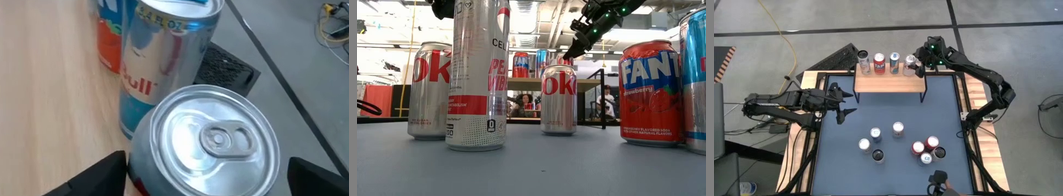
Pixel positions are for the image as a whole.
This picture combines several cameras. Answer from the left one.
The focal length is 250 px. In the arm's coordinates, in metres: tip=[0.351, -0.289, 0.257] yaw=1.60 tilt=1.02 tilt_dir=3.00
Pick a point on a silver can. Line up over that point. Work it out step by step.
Silver can: pixel (201, 171)
Where the gripper would land: (212, 168)
Gap right in the image ≈ -0.012 m
Gap up in the image ≈ -0.013 m
Image right, in the arm's axes = (cos(yaw), sin(yaw)) = (cos(1.60), sin(1.60)) = (-0.029, 1.000)
Image up, in the arm's axes = (-sin(yaw), cos(yaw)) = (-1.000, -0.029)
Move = gap right × image right + gap up × image up = -0.012 × (-0.029, 1.000) + (-0.013) × (-1.000, -0.029) = (0.013, -0.012) m
Target = tip + move = (0.351, -0.289) + (0.013, -0.012) = (0.364, -0.301) m
Length of the move = √(0.013² + (-0.012)²) = 0.018 m
Lined up to begin with (within 0.02 m)? 0.018 < 0.02, so yes
